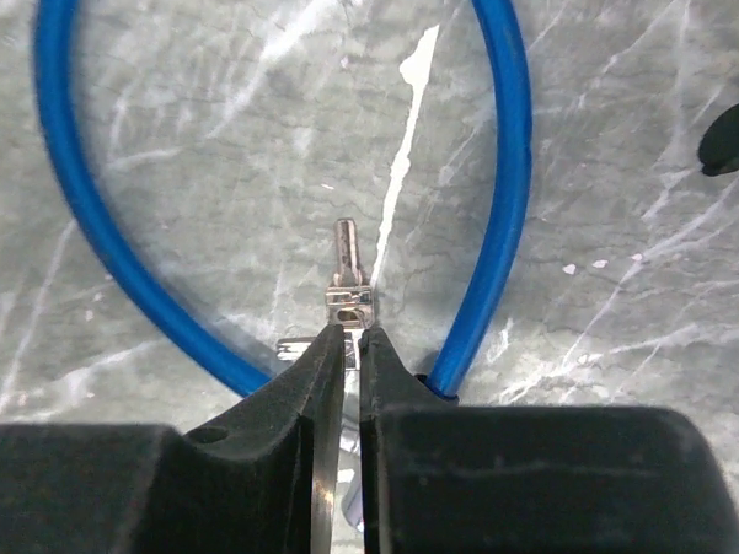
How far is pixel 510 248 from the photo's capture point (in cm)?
18.3

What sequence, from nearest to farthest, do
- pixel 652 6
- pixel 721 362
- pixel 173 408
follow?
pixel 652 6 < pixel 721 362 < pixel 173 408

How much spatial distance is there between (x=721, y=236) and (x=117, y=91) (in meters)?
0.23

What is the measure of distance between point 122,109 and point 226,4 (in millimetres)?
56

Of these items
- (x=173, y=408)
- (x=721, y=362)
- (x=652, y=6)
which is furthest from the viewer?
(x=173, y=408)

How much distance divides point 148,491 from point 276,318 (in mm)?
175

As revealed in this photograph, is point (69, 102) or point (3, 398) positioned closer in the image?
point (69, 102)

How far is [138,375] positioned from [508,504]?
0.725 ft

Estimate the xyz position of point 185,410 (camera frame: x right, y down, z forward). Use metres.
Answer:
(-0.077, 0.056, 0.224)

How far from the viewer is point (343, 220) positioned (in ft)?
0.65

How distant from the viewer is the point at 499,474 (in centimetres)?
3.1

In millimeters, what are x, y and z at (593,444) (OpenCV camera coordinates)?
(14, 10, 33)

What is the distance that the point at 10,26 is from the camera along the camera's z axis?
7.85 inches

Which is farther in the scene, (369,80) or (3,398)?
(3,398)

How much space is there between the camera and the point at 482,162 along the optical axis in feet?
0.63

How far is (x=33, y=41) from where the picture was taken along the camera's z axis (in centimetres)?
19.9

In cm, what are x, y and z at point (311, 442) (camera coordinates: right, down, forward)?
(-1.0, 2.9, 9.5)

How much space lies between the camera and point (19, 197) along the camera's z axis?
21.3cm

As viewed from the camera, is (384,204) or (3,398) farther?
(3,398)

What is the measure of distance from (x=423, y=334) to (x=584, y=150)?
8.9 centimetres

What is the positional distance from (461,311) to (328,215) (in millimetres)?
61

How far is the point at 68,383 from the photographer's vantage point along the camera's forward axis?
22.7 cm

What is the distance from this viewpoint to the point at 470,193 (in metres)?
0.19
